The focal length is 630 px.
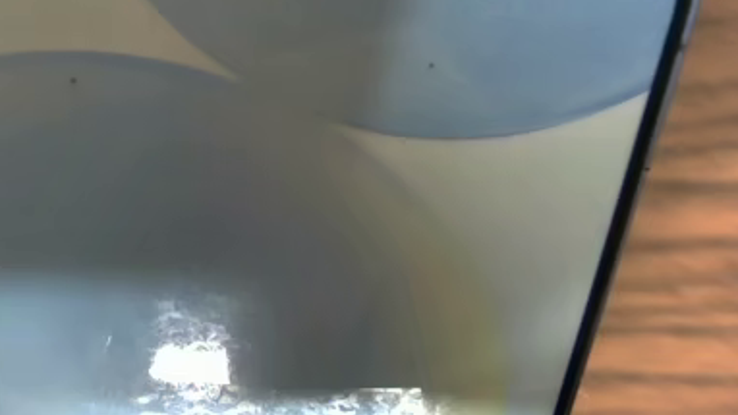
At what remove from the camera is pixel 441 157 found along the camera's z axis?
66mm

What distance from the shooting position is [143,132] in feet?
0.199

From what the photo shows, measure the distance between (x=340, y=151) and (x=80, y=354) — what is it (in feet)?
0.128

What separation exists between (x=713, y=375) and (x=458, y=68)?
0.275 feet

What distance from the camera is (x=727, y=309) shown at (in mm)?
109

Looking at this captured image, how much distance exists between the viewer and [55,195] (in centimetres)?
6.2

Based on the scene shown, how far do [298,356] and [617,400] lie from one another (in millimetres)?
65

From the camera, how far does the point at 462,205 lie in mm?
69

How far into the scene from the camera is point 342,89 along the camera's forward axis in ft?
0.203

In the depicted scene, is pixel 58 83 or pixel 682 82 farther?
pixel 682 82

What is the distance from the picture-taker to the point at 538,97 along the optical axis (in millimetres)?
65

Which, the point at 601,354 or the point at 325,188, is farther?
the point at 601,354

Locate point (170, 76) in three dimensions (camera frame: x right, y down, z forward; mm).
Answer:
(-19, -13, 59)

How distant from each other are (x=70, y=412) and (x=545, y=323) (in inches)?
2.32

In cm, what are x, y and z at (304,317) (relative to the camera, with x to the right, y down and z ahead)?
(-0.8, 1.3, 7.2)

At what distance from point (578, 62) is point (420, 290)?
29 millimetres

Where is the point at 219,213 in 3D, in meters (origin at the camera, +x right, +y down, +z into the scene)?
(-0.016, 0.001, 0.065)

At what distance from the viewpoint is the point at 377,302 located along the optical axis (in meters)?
0.073

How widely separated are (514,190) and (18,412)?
0.211 feet

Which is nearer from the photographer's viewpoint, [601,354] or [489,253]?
[489,253]

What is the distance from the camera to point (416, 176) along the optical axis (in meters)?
0.067
